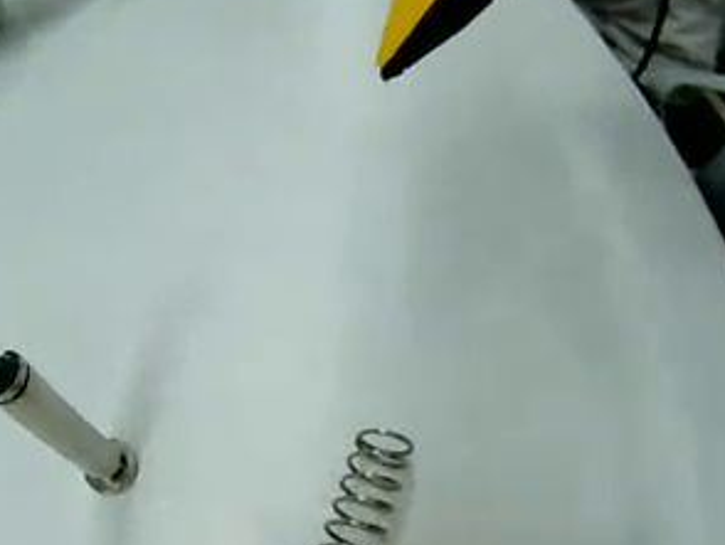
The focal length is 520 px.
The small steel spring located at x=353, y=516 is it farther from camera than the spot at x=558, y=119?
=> no
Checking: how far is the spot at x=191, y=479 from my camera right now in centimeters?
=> 13.3 centimetres
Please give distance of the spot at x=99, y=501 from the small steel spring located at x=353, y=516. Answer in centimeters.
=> 7.4 centimetres
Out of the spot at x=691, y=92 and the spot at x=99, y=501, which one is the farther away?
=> the spot at x=691, y=92
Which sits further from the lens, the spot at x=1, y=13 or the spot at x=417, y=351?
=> the spot at x=1, y=13
